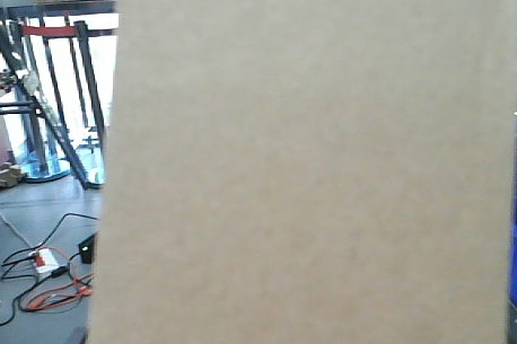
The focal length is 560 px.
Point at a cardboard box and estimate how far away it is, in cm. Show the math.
Position in the image: (297, 218)
Endpoints: (101, 218), (509, 240)
Size in the image = √((509 − 101)² + (240 − 218)²) = 409 px
Physical size ≈ 5.2 cm
Depth = focal length × physical size / size in the image = 560 × 5.2 / 409 = 7.1 cm
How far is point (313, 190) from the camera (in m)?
0.07
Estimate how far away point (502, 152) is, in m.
0.07
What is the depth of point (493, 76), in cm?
7.2
